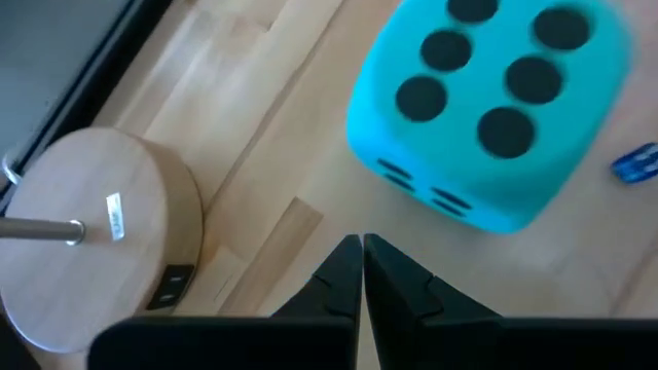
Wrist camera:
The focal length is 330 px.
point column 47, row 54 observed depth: 29.2 cm
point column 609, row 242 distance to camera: 15.6 cm
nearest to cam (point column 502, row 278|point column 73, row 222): point column 502, row 278
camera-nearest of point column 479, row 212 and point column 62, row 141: point column 479, row 212
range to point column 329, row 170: 20.1 cm
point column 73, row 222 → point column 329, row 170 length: 15.9 cm
